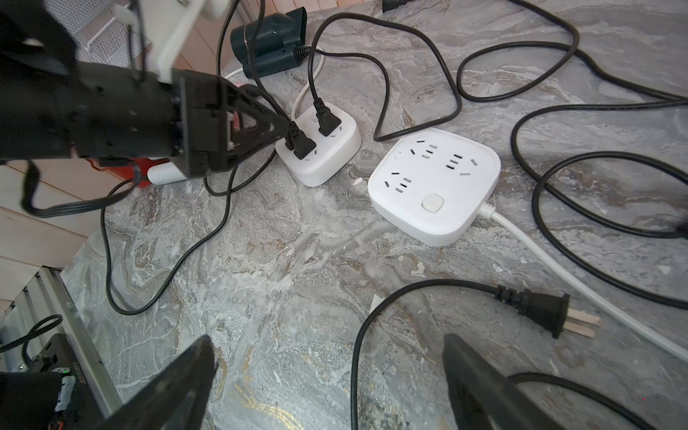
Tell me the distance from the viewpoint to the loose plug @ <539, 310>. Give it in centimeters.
16.3 centimeters
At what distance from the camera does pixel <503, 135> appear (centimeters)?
25.0 centimeters
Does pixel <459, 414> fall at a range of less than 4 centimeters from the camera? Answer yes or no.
no
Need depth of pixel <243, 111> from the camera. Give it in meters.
0.202 meters
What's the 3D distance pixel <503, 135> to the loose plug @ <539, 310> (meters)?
0.166 meters
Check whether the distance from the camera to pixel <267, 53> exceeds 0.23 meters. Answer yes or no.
yes
